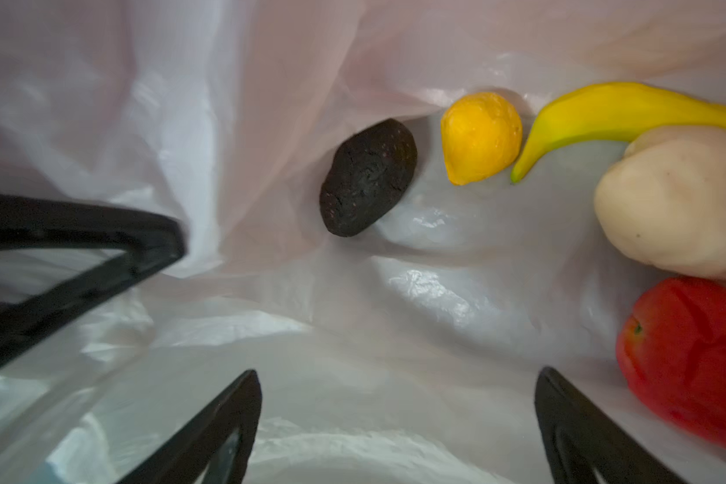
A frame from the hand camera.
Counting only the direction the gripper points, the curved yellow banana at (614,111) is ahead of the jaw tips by 12.4 cm.
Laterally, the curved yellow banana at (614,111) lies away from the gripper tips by 13.2 cm right.
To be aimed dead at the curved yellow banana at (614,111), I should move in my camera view up.
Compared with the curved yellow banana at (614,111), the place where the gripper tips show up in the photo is lower.
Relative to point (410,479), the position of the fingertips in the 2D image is higher.
